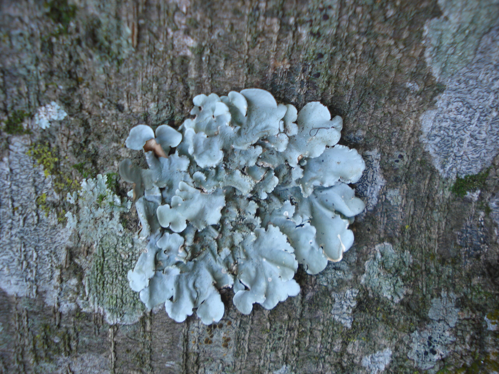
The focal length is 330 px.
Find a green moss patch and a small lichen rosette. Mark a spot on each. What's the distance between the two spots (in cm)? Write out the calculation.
Green moss patch: at (469, 183), depth: about 9.4 cm
Small lichen rosette: at (239, 202), depth: about 9.1 cm
Difference across the image: about 6.7 cm
Depth difference = 9.4 - 9.1 = 0.3 cm
Straight-line distance = sqrt(difference across the image^2 + depth difference^2) = sqrt(6.7^2 + 0.3^2) = 6.7 cm
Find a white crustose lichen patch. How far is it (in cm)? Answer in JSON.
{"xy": [49, 115], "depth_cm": 8.0}
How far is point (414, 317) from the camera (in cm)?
9.8
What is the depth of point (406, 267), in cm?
9.8
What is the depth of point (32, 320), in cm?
8.9
